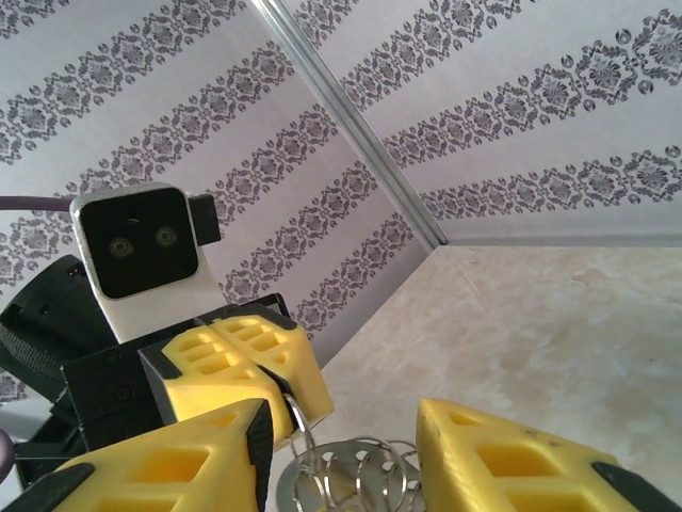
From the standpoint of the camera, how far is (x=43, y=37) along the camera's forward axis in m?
0.620

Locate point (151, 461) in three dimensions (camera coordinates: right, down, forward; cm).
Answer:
(-3.1, 3.3, 6.8)

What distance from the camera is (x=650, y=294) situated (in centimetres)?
43.6

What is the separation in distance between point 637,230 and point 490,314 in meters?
0.212

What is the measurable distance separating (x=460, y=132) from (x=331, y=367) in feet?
1.478

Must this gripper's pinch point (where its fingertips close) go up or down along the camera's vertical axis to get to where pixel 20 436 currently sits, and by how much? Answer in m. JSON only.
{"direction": "down", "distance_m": 0.078}

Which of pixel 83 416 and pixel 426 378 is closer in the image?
pixel 83 416

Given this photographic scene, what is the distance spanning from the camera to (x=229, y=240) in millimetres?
745

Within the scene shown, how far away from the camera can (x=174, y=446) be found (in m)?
0.070

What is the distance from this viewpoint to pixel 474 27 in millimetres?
505

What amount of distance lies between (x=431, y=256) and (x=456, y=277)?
0.456 ft

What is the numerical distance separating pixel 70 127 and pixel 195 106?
0.192 meters

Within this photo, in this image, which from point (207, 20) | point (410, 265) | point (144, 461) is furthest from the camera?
point (410, 265)

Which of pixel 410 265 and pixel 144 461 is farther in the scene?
pixel 410 265

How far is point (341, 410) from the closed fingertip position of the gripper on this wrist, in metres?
0.569

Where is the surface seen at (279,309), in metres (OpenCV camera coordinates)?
(-0.032, 0.026, 0.219)

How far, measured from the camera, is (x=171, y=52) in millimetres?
692

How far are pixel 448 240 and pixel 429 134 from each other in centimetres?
26.5

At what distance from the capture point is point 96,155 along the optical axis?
2.151 ft

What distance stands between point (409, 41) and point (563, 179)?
28.9 cm

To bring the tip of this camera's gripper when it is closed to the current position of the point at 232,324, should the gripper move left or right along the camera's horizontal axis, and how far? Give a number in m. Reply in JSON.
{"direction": "left", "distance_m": 0.044}

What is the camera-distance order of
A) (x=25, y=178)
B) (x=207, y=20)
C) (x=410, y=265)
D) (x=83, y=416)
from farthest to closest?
(x=410, y=265), (x=207, y=20), (x=25, y=178), (x=83, y=416)

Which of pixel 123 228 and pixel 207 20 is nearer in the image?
pixel 123 228

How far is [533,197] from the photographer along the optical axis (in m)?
0.629

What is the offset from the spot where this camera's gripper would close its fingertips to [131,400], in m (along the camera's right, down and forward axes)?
(-0.085, 0.021, 0.073)

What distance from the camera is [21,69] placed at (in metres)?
0.611

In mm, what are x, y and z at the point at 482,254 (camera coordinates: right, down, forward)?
(243, -11, 723)
